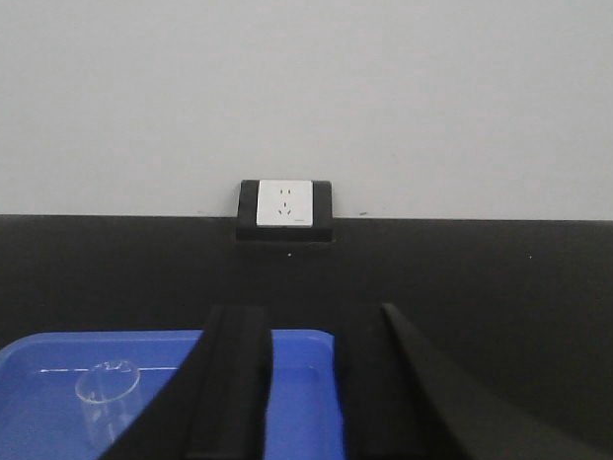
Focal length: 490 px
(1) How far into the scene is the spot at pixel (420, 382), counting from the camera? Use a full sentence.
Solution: From where the picture was taken, the spot at pixel (420, 382) is about 8.4 cm away.
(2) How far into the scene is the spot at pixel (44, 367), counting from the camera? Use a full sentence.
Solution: From where the picture was taken, the spot at pixel (44, 367) is about 49.7 cm away.
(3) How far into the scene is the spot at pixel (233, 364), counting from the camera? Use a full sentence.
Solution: From where the picture was taken, the spot at pixel (233, 364) is about 9.1 cm away.
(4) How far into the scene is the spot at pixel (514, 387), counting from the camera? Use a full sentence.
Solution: From where the picture was taken, the spot at pixel (514, 387) is about 49.2 cm away.
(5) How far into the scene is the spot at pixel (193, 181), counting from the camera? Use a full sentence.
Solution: From where the picture was taken, the spot at pixel (193, 181) is about 81.3 cm away.
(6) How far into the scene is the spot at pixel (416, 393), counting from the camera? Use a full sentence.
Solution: From where the picture was taken, the spot at pixel (416, 393) is about 8.4 cm away.
